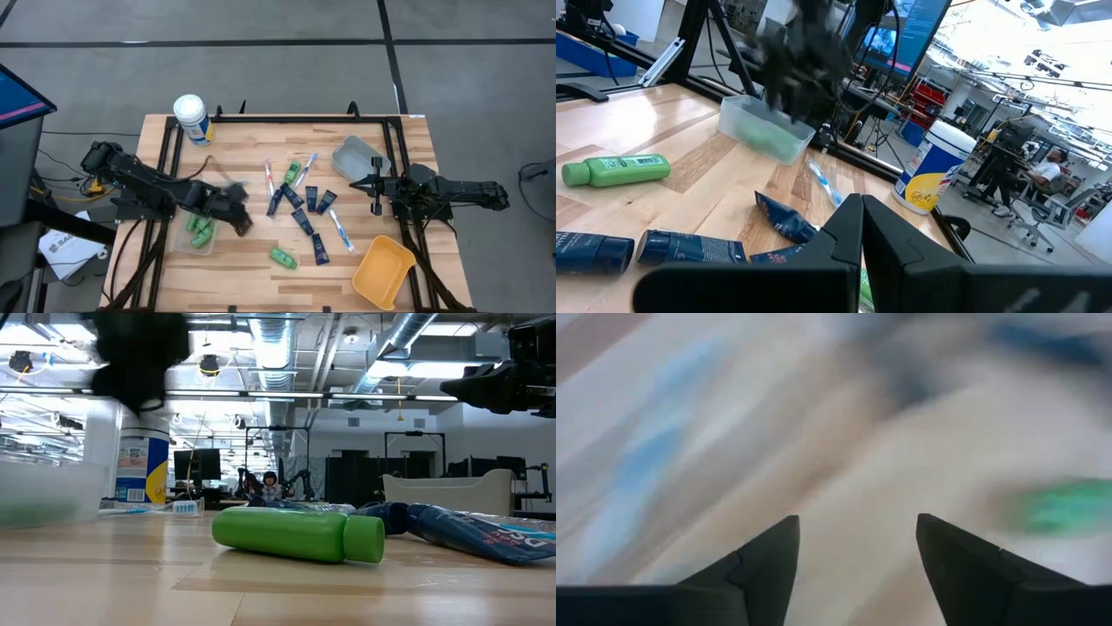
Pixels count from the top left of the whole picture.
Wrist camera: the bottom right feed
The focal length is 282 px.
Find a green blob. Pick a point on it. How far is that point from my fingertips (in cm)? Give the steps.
Where the fingertips would meet: pixel (861, 521), depth ≈ 11.0 cm
Green blob: pixel (1070, 506), depth ≈ 28.4 cm
Ahead = object depth - fingertip depth = 28.4 - 11.0 = 17.4 cm
Right of the fingertips ≈ 22.9 cm
Down from the fingertips ≈ 1.6 cm
Distance = sqrt(ahead^2 + right^2 + down^2) = sqrt(17.4^2 + 22.9^2 + 1.6^2) = 28.8 cm
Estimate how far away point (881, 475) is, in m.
0.243
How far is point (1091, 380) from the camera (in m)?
0.301
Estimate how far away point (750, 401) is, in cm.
22.4
